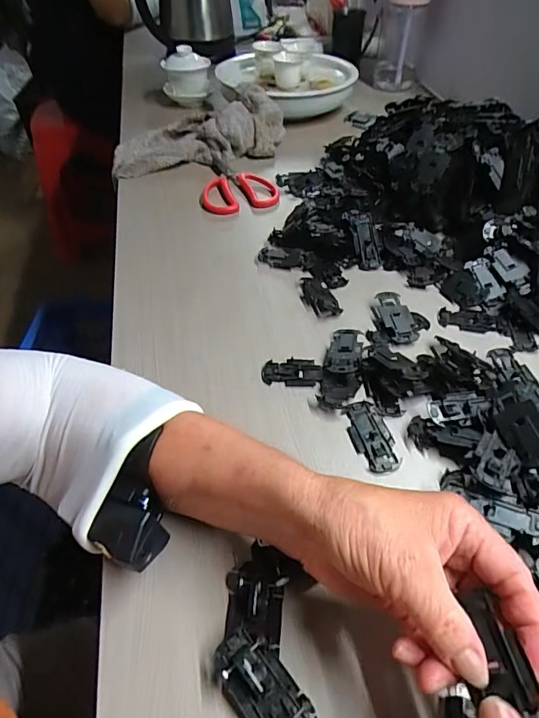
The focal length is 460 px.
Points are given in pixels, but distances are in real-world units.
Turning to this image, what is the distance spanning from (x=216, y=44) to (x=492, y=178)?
26.77 inches

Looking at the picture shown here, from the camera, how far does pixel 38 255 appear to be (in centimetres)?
167.7

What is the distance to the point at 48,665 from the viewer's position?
15.33 inches

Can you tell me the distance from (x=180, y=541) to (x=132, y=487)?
0.168ft

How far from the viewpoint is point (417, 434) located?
36.0 centimetres

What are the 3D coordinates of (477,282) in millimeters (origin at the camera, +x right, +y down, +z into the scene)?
(212, -78, 468)

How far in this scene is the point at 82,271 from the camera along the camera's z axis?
1588mm

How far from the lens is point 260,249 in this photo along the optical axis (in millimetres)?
531

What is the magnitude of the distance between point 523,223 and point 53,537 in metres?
0.942

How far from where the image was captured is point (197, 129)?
0.681 metres

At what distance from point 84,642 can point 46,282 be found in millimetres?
1539

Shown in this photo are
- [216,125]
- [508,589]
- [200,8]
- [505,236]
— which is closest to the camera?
[508,589]

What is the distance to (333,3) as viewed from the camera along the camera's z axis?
1049mm

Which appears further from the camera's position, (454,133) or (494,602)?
(454,133)

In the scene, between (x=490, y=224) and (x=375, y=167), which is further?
(x=375, y=167)

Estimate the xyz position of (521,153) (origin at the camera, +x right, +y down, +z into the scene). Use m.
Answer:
(0.265, -0.216, 0.483)

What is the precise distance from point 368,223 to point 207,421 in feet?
1.106

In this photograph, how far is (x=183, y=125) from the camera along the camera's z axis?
2.246 ft

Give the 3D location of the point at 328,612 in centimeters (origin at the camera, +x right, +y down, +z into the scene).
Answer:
(3.7, 15.7, 28.4)

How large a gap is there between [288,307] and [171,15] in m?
0.904

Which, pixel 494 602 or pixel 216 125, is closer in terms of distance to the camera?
pixel 494 602

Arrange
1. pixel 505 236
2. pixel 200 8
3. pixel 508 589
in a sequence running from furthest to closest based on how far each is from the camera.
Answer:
pixel 200 8, pixel 505 236, pixel 508 589

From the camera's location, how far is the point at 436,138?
0.512 metres
